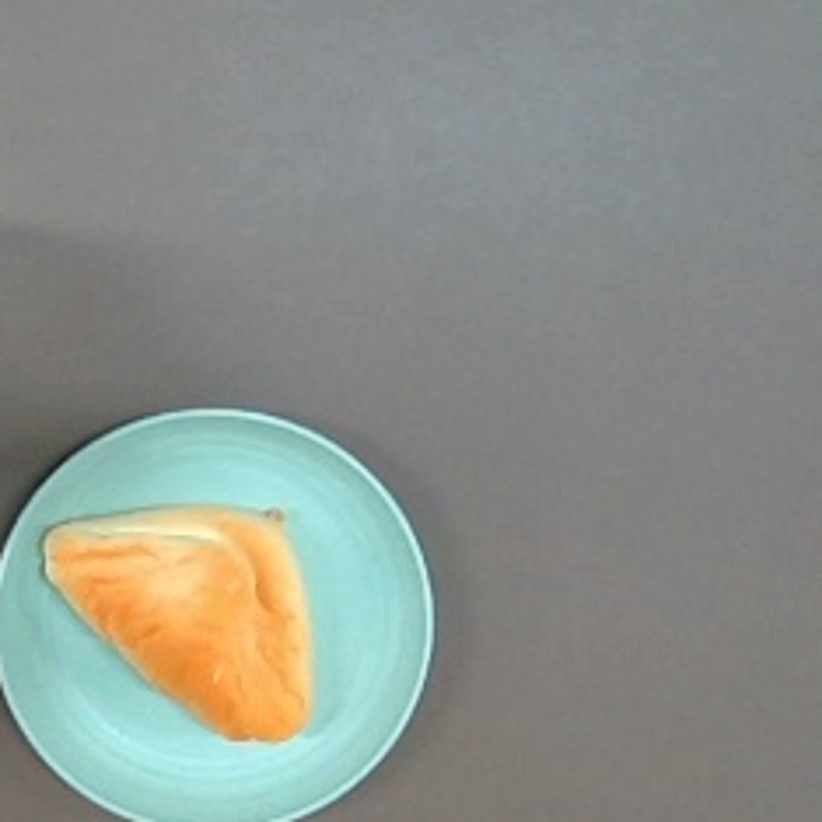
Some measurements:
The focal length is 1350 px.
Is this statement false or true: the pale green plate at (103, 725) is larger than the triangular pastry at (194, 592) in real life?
true
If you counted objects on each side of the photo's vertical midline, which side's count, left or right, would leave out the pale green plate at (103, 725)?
right
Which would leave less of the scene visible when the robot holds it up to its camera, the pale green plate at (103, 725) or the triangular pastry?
the pale green plate
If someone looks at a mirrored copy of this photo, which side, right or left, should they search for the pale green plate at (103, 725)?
right
